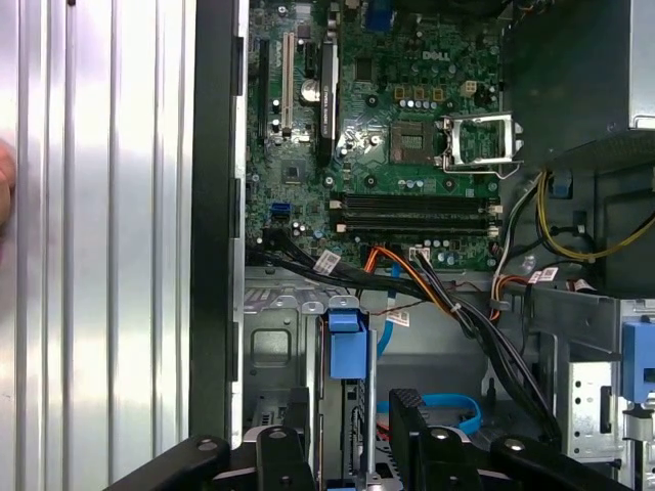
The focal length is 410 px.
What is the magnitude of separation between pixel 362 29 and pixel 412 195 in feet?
0.54

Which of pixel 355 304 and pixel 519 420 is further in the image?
pixel 519 420

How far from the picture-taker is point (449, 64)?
38.5 cm

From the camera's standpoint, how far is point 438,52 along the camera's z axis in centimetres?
38.4

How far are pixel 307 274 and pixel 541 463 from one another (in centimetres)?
22.7

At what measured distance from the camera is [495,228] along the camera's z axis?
0.37 meters

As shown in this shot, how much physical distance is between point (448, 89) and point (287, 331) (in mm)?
277

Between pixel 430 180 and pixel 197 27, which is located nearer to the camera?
pixel 197 27

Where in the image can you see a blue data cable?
(474, 423)

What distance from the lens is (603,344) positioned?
258 mm

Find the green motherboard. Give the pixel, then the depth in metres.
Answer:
[389,124], 0.380 metres

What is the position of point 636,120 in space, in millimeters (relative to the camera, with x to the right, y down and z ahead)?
(193, -82, 249)

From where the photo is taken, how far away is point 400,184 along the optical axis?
0.38 metres

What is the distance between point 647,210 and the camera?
0.34 metres

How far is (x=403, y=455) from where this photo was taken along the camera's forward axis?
123 mm

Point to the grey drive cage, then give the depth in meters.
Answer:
(269, 348), 0.383 meters

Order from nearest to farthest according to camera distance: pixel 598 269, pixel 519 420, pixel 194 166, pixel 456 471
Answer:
1. pixel 456 471
2. pixel 194 166
3. pixel 519 420
4. pixel 598 269

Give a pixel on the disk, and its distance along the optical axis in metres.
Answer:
(346, 352), 0.233 metres

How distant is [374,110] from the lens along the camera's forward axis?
37.9 cm

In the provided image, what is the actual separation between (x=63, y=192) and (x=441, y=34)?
0.39 m

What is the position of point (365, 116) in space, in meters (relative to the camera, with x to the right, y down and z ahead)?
(0.037, -0.126, 0.378)
